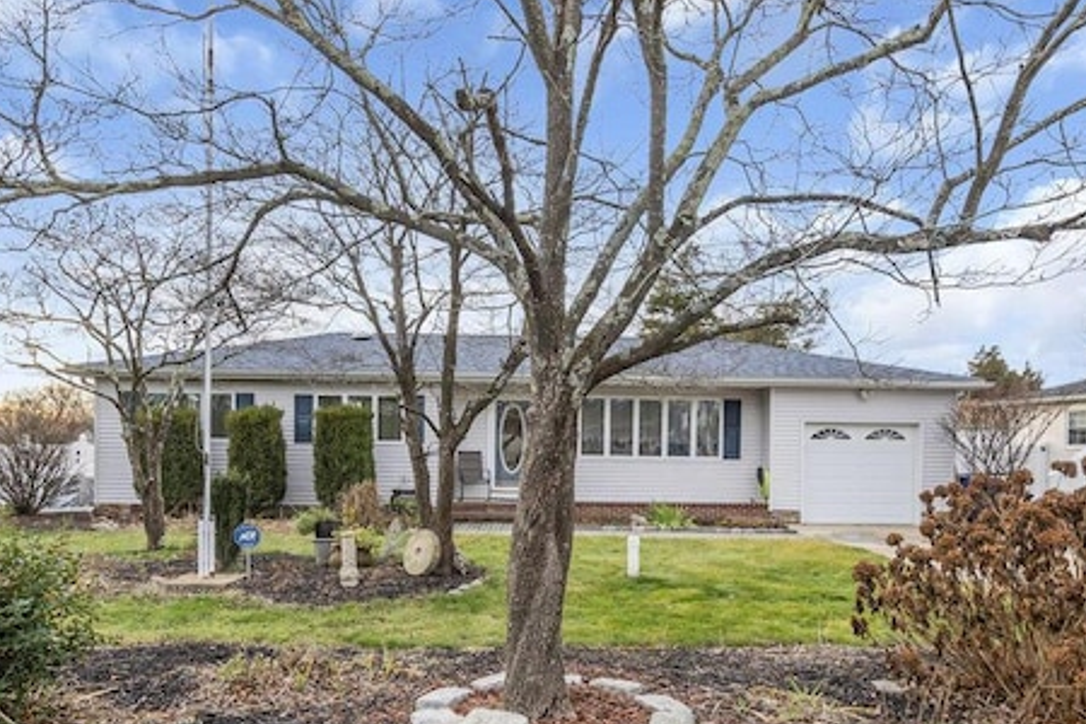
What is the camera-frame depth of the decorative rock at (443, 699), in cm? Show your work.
Edges: (418, 697), (468, 697)
Real size parallel to the image plane ≈ 24.7 cm
Apparent size = 468 − 418 = 50 px
Focal length ≈ 760 px
Depth = focal length × real size ÷ apparent size = 760 × 24.7 ÷ 50 = 375.4 cm
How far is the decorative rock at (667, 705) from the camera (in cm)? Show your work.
Edges: (636, 699), (690, 708)
Real size parallel to the image plane ≈ 26.4 cm
Apparent size = √((690 − 636)² + (708 − 699)²) = 55 px
Depth = focal length × real size ÷ apparent size = 760 × 26.4 ÷ 55 = 364.8 cm
